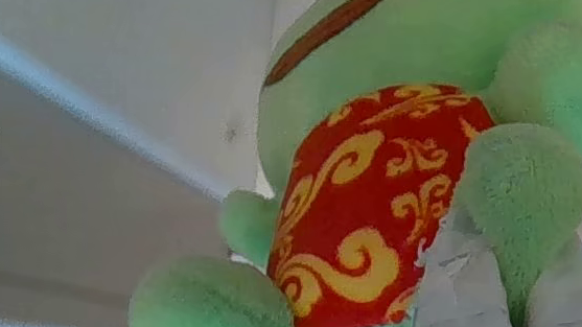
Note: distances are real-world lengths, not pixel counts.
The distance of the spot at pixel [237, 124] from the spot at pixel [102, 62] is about 13 cm.
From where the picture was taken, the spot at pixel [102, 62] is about 35 cm away.
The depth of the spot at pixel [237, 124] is 47 cm.
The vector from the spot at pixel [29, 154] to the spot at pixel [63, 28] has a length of 6 cm.
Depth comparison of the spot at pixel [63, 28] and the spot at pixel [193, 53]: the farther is the spot at pixel [193, 53].
